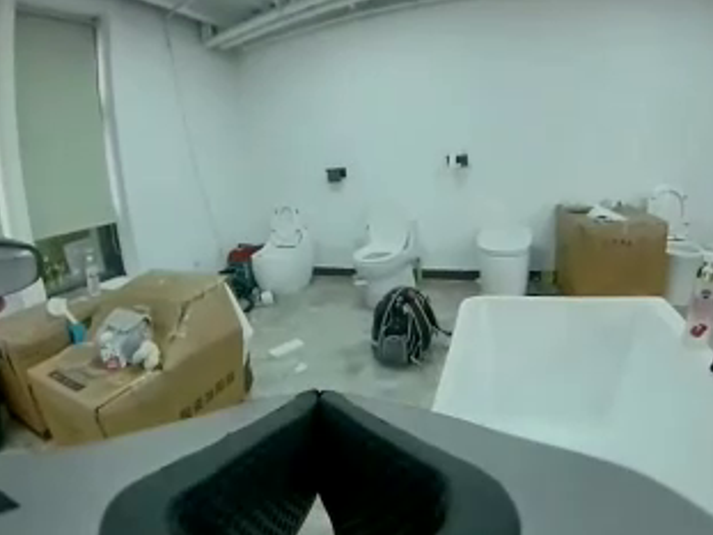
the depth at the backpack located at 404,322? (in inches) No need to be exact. Depth: 72 inches.
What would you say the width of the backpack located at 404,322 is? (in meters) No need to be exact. Around 0.41 meters across.
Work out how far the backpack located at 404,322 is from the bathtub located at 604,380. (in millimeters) Close to 1007 millimeters.
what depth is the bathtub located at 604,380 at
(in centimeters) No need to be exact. It's roughly 100 centimeters from the lens.
